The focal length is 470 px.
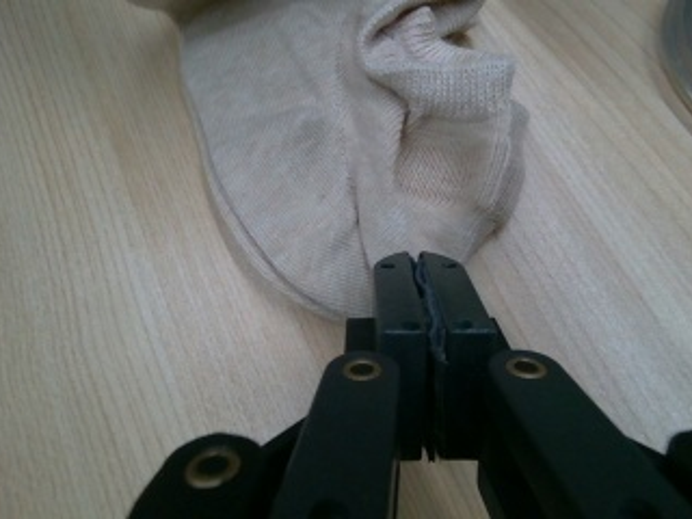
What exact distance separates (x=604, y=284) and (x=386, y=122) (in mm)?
65

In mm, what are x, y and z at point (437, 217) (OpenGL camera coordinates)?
(20, 9, -102)

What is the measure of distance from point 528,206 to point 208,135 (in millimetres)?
88

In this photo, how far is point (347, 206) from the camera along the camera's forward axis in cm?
10.7

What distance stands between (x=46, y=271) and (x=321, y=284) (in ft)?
0.25

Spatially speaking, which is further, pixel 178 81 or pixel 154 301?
pixel 178 81

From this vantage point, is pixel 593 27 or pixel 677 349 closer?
pixel 677 349

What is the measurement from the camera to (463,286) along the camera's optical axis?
0.251ft

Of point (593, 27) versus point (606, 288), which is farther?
point (593, 27)

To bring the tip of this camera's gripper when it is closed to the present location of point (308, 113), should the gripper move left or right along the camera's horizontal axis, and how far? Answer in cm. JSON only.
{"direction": "left", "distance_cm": 2.5}

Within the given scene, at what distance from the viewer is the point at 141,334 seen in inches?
4.66

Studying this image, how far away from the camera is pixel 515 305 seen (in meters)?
0.11

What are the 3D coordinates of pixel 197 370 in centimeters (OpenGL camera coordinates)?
(-3.5, -2.6, -11.4)

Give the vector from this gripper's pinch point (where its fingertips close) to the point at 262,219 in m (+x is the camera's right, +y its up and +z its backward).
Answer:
(-0.035, 0.016, -0.001)

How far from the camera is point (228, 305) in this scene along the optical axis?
0.12 metres

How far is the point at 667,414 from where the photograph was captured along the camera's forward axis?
9.9 cm

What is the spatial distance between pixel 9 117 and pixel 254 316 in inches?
3.95

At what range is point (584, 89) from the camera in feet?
0.41

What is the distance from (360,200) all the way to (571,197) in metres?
0.06

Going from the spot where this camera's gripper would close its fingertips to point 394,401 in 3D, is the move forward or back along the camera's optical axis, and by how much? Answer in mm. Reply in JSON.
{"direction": "back", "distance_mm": 57}

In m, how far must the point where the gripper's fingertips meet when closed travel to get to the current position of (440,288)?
0.04

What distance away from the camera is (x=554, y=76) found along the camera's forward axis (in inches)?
5.08

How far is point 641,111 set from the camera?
0.402 ft

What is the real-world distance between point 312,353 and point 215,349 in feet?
0.08

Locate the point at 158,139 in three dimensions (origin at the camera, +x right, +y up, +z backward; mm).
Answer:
(-53, 34, -137)
